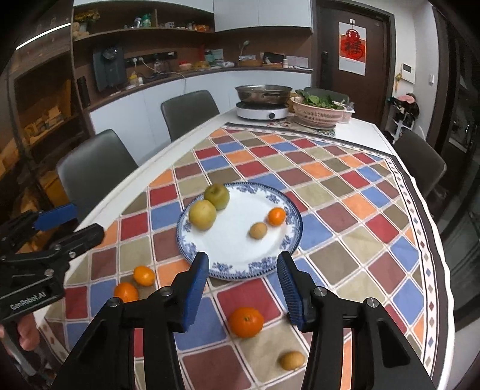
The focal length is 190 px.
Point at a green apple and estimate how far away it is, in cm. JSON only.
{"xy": [217, 196], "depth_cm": 32.8}
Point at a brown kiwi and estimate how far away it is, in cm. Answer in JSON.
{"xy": [258, 230], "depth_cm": 29.0}
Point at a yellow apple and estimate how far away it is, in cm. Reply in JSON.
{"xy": [202, 214], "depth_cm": 29.5}
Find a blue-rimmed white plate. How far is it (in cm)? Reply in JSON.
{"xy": [186, 237], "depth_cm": 30.0}
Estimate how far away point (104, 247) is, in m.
0.295
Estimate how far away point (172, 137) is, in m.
0.808
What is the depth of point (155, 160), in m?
0.542
